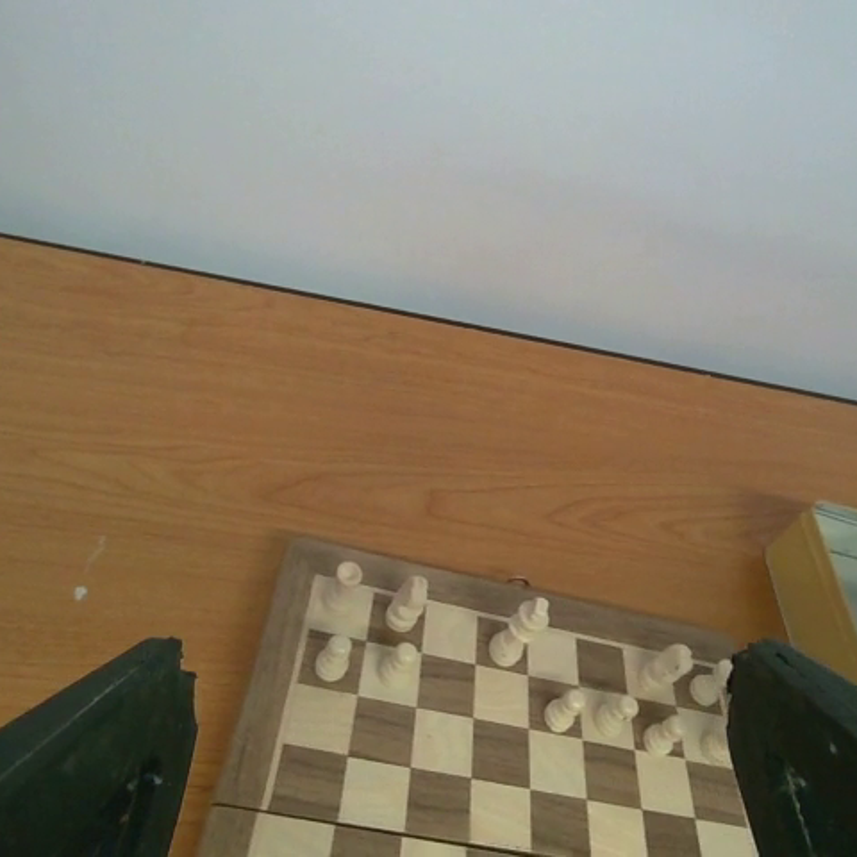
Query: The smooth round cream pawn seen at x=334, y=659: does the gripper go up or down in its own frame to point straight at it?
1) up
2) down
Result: 2
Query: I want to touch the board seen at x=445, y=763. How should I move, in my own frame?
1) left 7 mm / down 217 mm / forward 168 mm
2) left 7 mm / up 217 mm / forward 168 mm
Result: 1
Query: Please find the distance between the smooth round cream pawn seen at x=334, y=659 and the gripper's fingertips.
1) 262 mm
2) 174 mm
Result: 1
